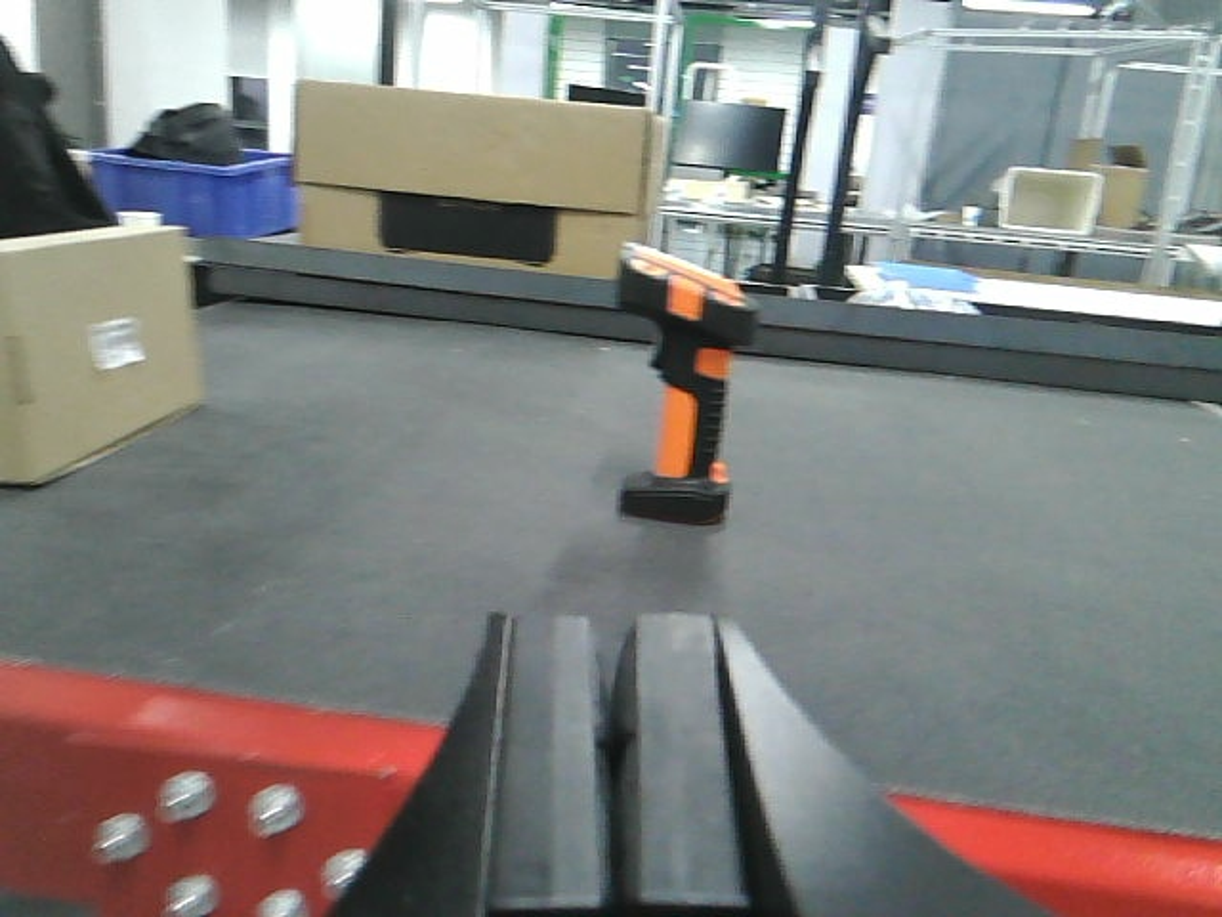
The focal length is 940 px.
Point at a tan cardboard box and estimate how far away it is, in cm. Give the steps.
Position in the image: (100, 348)
Opposite edges: (101, 230), (101, 453)
Apparent size = 453 − 230 = 223 px
Real size ≈ 16.0 cm
Depth = focal length × real size ÷ apparent size = 940 × 16.0 ÷ 223 = 67.4 cm
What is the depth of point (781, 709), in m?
0.10
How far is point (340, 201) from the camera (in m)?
1.25
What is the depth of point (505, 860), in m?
0.08
